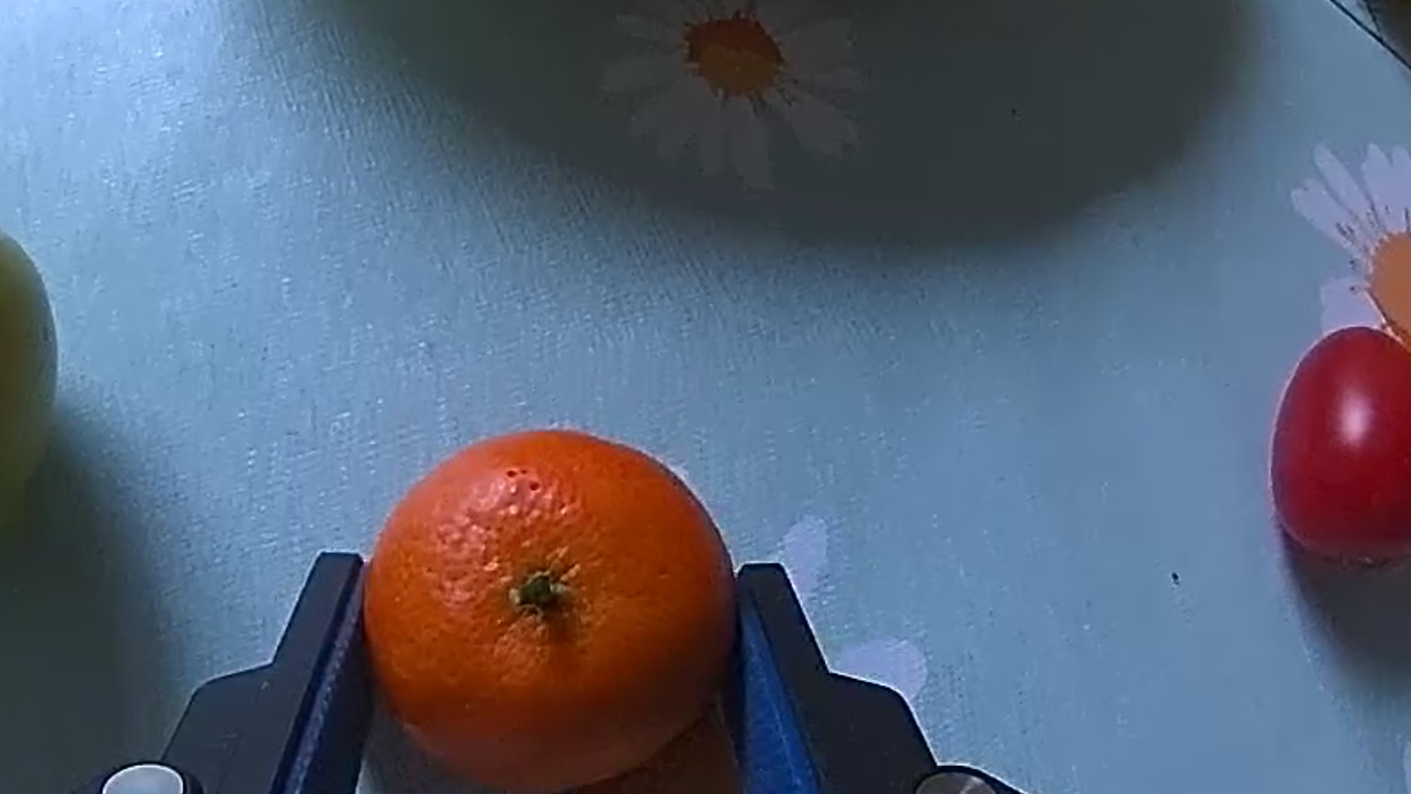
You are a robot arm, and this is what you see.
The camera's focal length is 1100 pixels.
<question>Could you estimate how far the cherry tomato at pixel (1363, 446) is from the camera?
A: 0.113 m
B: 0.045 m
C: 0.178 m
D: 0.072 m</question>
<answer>A</answer>
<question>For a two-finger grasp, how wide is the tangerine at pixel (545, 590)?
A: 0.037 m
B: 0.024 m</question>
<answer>A</answer>
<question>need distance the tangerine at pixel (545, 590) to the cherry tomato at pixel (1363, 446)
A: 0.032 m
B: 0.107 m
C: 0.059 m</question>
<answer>B</answer>
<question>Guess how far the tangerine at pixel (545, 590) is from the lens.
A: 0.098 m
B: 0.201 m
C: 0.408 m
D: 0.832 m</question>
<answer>A</answer>
